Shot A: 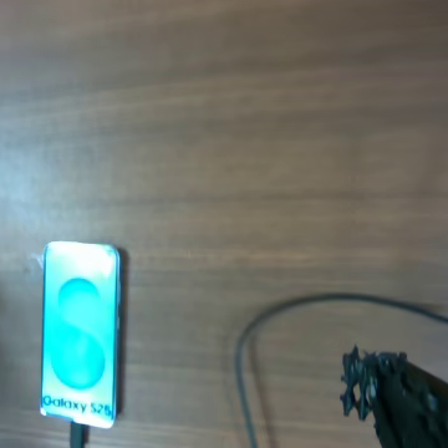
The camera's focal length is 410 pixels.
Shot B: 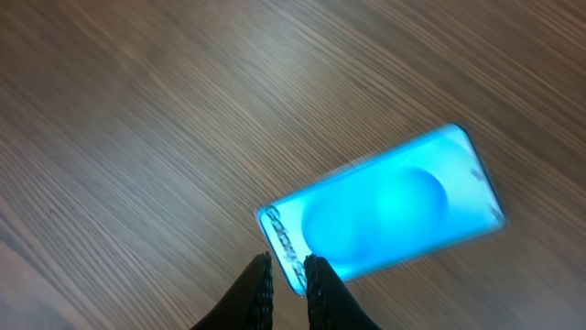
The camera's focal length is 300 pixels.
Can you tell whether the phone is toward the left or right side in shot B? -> Right.
